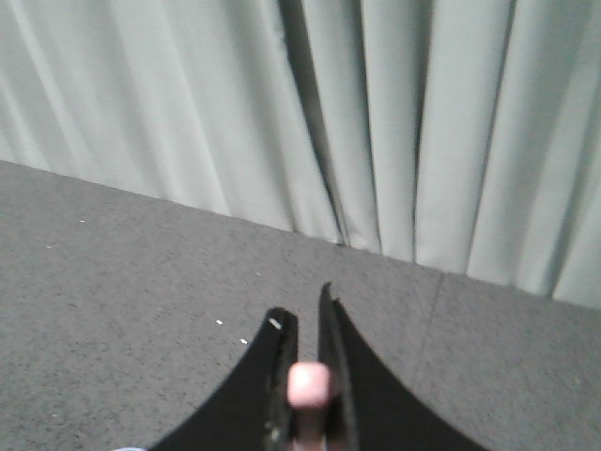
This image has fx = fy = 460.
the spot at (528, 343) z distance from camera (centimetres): 55.5
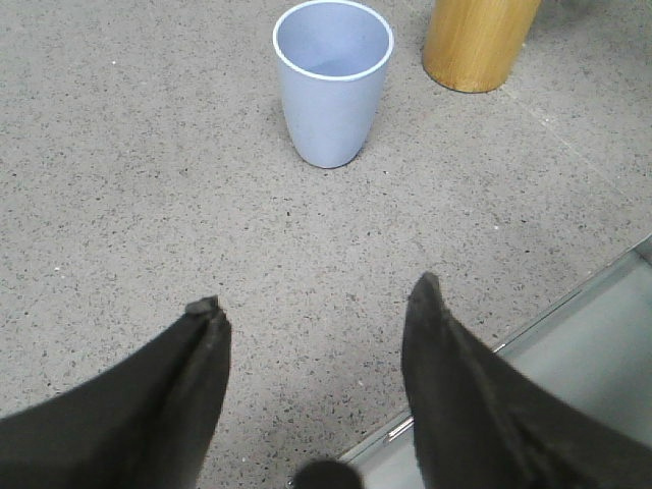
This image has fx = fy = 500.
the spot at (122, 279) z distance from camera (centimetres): 34.4
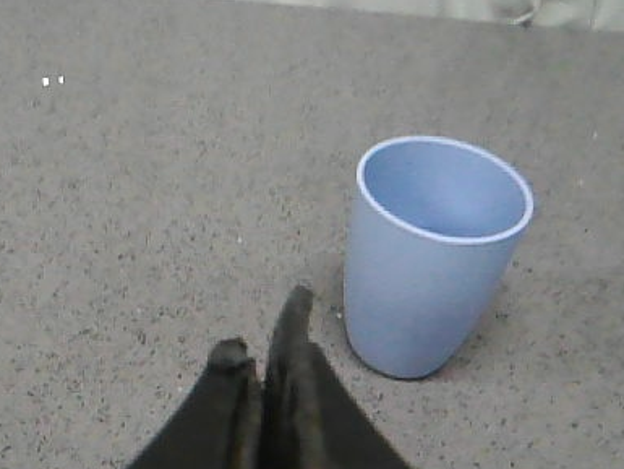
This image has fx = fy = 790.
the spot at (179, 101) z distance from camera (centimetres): 57.8
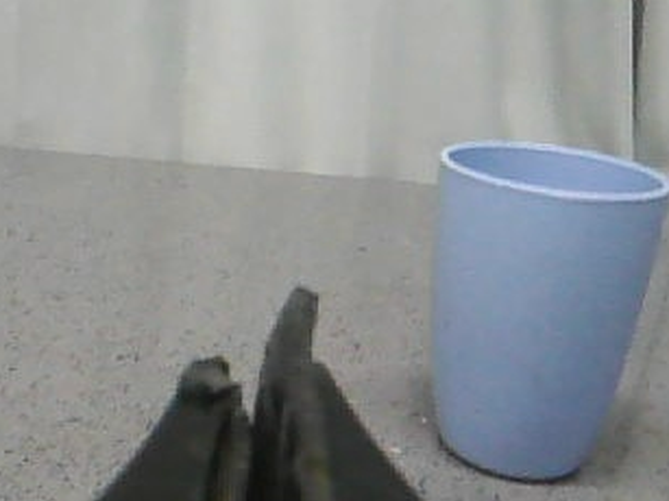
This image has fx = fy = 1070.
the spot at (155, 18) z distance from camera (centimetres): 75.7
